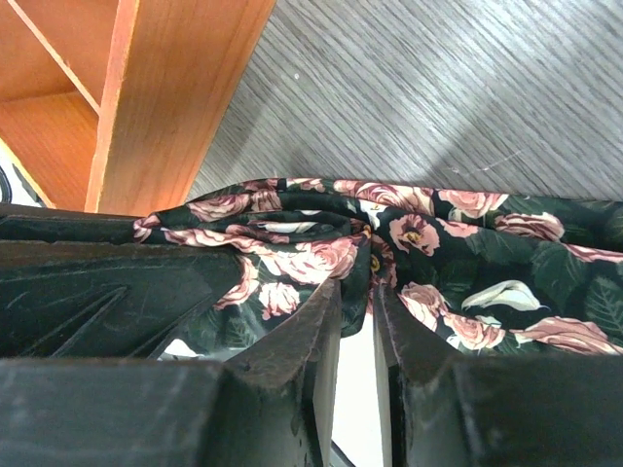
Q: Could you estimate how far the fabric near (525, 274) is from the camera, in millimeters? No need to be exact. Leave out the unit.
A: 114
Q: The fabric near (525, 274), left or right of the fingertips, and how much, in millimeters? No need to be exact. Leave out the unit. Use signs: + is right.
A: 47
